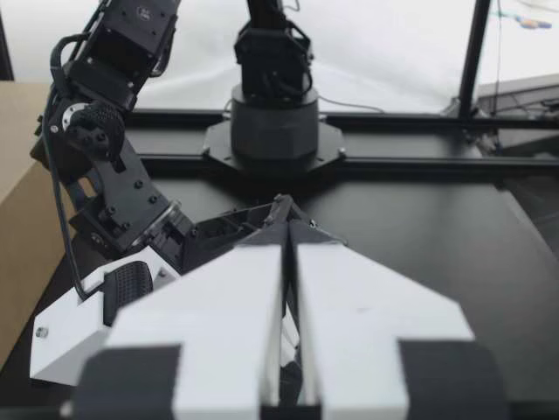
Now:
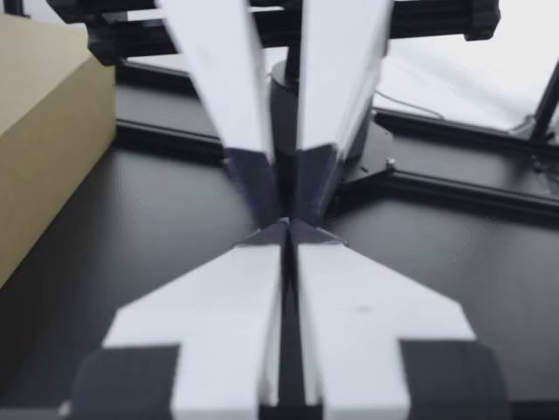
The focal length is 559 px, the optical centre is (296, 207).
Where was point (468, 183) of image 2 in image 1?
[409, 157]
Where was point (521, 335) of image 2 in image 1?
[463, 262]
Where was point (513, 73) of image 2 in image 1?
[435, 65]
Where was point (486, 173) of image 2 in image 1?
[426, 149]
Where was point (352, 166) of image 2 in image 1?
[310, 159]
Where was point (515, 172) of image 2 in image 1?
[449, 145]
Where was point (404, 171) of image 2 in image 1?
[355, 156]
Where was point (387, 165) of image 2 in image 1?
[339, 154]
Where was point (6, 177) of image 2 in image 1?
[37, 199]
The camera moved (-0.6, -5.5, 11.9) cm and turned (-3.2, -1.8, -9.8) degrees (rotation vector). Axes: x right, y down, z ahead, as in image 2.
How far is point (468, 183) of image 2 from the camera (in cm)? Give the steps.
In image 1: (409, 157)
Lens distortion: small
Corrected for the turn = (409, 157) rotated by (3.2, 1.8, 9.8) degrees = (438, 147)
Parallax in y = 147 - 183 = -36 px
Pixels from centre = 147 - 207 = -60 px
Depth = (focal length · move down - pixels from centre · move ahead) / parallax = (559 · (-5.5) - (-60) · 11.9) / (-36) = (-3074.5 - (-714)) / (-36) = -2360.5 / (-36) = 65.6 cm
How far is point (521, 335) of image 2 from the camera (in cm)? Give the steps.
In image 1: (463, 262)
Lens distortion: small
Corrected for the turn = (463, 262) rotated by (3.2, 1.8, 9.8) degrees = (472, 260)
Parallax in y = 260 - 335 = -75 px
Pixels from centre = 260 - 207 = 53 px
Depth = (focal length · move down - pixels from centre · move ahead) / parallax = (559 · (-5.5) - 53 · 11.9) / (-75) = (-3074.5 - 630.7) / (-75) = -3705.2 / (-75) = 49.4 cm
